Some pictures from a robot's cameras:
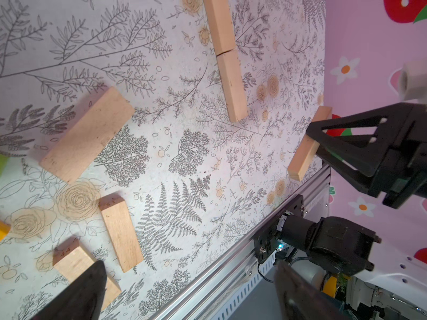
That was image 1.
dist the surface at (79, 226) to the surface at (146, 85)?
15.4 centimeters.

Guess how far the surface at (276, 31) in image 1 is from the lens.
34.5 centimeters.

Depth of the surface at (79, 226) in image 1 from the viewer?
16.1 centimeters.

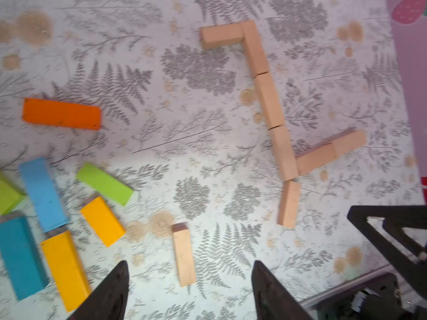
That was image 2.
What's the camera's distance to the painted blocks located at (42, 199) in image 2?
19.8 centimeters.

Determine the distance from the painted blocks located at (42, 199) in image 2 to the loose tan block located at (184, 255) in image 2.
19.9 centimeters.

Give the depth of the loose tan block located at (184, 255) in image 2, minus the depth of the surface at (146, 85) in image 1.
6.1 centimeters.

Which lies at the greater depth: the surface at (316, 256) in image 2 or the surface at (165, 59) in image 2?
The surface at (316, 256) in image 2.

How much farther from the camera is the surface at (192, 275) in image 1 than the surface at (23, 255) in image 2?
8.6 centimeters.

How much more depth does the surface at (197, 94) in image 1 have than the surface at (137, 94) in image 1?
5.5 centimeters.

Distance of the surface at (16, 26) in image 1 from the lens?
12.0 centimeters.

